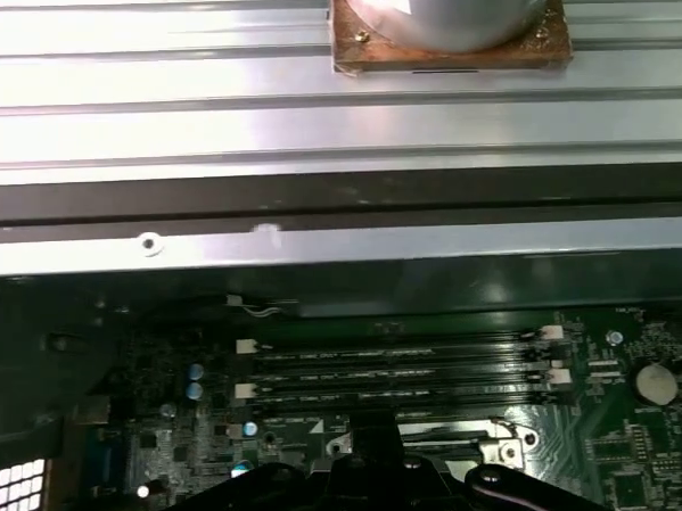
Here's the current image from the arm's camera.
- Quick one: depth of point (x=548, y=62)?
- 29.1 centimeters
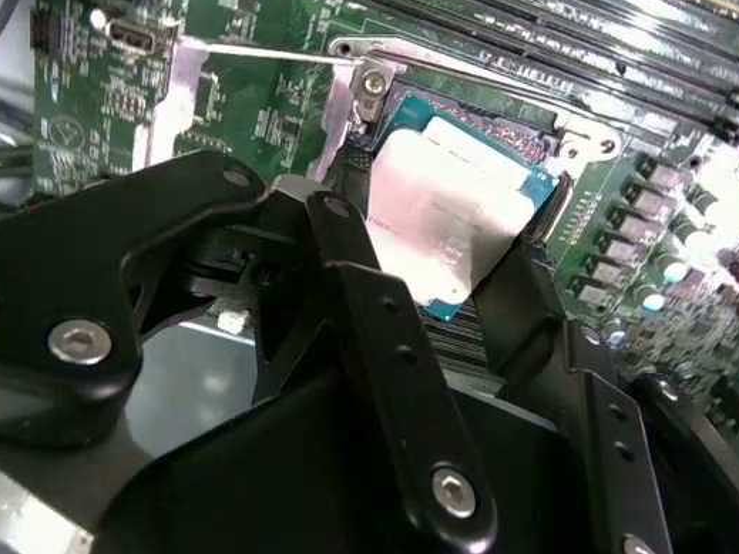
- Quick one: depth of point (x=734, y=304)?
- 21.9 centimeters
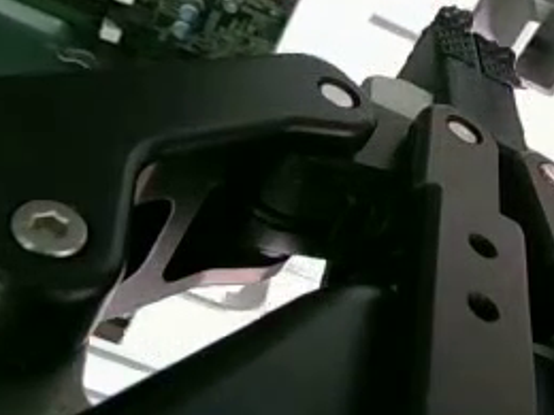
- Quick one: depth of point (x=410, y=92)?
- 13.4 centimeters
